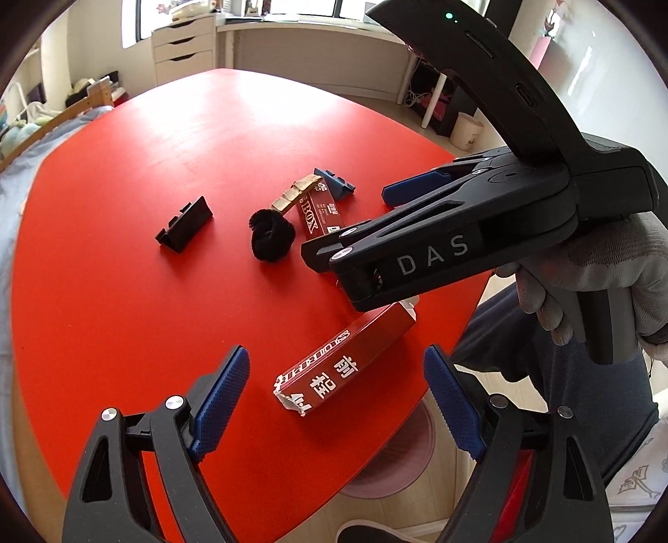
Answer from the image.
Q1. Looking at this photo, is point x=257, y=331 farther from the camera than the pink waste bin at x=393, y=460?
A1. No

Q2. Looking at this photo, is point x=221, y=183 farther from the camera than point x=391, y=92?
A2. No

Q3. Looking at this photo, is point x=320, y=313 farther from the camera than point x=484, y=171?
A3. Yes

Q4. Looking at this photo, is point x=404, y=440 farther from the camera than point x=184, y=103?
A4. Yes

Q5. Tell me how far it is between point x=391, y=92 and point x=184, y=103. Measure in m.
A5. 1.958 metres

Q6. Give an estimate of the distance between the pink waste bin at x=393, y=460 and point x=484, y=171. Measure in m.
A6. 0.504 metres

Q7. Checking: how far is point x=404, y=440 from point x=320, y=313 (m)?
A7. 0.421 metres

